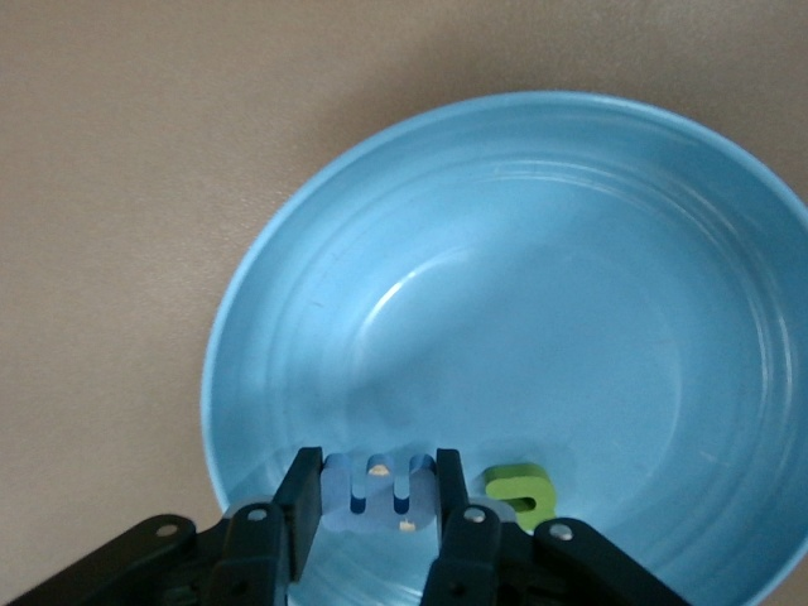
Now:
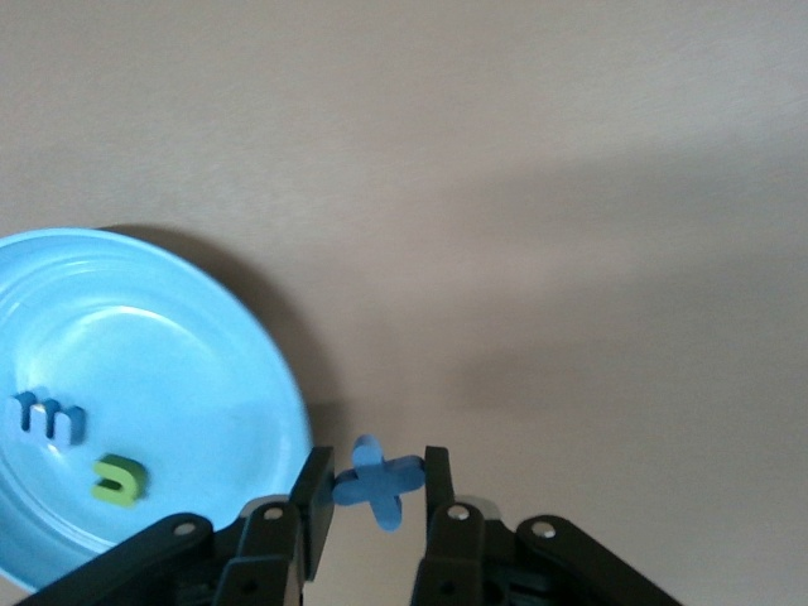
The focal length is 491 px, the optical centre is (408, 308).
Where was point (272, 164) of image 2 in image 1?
out of view
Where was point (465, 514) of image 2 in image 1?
on the gripper
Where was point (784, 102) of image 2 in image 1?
out of view
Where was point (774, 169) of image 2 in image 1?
out of view
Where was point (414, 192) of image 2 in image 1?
out of view
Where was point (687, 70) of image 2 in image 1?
out of view
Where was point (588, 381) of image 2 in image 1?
out of view
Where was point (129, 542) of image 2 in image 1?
on the gripper
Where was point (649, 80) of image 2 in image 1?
out of view
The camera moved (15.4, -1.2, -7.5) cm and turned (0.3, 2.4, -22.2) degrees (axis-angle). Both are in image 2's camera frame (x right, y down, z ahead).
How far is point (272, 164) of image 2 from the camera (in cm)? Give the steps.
In image 1: out of view, so can't triangulate
Depth ≈ 21.8 cm
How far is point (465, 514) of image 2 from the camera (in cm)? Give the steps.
In image 1: it moves with the camera, so can't triangulate
Depth ≈ 11.8 cm
